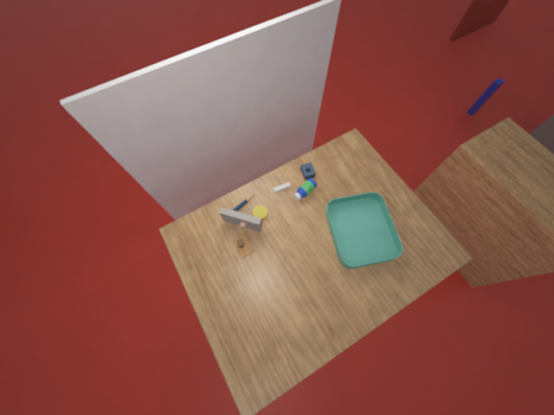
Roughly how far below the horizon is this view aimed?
66°

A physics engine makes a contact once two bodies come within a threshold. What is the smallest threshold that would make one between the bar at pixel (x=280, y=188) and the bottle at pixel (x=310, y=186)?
3cm

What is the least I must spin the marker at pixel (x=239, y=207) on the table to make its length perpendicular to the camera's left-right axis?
47°

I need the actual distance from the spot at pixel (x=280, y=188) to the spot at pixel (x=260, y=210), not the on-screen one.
13cm

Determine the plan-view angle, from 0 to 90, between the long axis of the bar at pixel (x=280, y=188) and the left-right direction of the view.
24°

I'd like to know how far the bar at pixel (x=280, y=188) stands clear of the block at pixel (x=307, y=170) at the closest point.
7cm

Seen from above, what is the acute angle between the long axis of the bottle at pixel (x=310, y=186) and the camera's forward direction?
46°

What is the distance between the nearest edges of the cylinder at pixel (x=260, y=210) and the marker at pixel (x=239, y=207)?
4cm

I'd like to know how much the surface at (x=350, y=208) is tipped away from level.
0°

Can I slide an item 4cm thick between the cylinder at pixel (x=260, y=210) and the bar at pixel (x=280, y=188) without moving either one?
Yes

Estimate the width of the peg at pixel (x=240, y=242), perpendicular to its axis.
3cm

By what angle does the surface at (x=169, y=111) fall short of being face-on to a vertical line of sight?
90°

